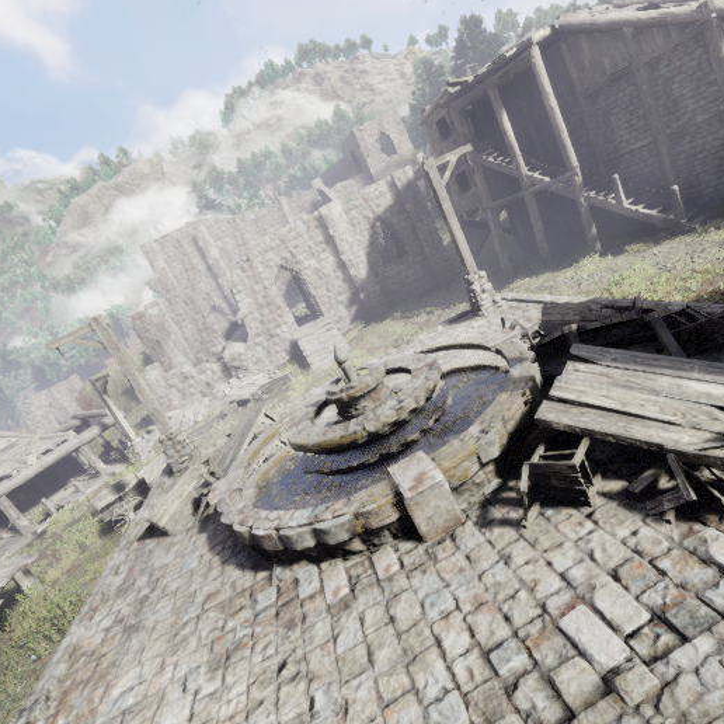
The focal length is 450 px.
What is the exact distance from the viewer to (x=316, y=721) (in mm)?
4063

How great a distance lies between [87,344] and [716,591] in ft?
43.4

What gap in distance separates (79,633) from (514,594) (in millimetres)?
6879

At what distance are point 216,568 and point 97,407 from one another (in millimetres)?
33910

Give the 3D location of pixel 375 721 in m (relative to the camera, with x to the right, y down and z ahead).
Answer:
(0.12, 3.04, 3.85)

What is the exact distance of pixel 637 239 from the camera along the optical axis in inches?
761

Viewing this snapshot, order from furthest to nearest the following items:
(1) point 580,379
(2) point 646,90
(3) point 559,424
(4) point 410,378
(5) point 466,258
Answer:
(2) point 646,90 → (5) point 466,258 → (4) point 410,378 → (1) point 580,379 → (3) point 559,424

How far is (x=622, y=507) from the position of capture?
4689mm

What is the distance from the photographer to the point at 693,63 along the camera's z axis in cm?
1604

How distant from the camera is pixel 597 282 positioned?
16497 mm

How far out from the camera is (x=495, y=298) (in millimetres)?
13474

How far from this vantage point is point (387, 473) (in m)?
6.48

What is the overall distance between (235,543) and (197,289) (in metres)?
41.8

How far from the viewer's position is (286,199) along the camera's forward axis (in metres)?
54.4

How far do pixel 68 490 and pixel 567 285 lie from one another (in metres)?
25.6

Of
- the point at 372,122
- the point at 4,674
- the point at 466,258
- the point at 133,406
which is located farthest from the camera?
the point at 372,122

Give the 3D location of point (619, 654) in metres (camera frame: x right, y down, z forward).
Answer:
(1.96, 2.22, 3.42)

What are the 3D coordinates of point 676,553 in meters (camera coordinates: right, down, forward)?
(2.79, 1.69, 3.96)

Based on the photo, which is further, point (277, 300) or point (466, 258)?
point (277, 300)

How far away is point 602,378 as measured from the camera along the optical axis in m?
5.52

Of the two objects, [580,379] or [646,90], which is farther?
[646,90]

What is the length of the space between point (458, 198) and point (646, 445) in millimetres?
21705

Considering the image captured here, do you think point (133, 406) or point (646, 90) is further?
point (133, 406)
